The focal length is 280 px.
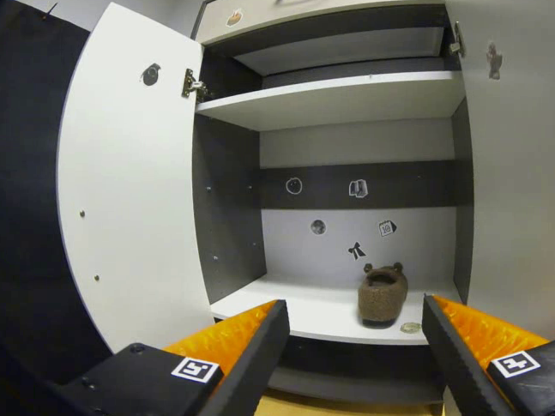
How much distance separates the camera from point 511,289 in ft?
0.54

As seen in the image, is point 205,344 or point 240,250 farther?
point 240,250

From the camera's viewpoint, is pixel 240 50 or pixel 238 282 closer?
pixel 240 50

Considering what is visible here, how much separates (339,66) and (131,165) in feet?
1.82

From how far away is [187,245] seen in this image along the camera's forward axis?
0.48 m

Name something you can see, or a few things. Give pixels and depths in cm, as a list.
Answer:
- cabinet [332,99]: 44.4 cm

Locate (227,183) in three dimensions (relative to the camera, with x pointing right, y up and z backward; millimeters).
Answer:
(-114, 61, -614)

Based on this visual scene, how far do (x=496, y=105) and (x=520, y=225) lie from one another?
0.14 m

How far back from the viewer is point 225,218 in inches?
23.82

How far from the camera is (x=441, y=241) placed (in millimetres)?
554

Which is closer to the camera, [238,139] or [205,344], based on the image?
[205,344]

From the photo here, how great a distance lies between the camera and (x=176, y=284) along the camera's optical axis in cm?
44.8

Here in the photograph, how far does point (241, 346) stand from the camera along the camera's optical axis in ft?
0.35

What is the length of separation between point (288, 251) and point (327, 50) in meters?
0.58

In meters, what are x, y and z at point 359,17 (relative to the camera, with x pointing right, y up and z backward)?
(0.117, 0.370, -0.348)

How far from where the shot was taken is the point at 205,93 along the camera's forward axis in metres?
0.50

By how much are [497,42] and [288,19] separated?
36.8cm

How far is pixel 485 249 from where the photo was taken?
24.4 cm
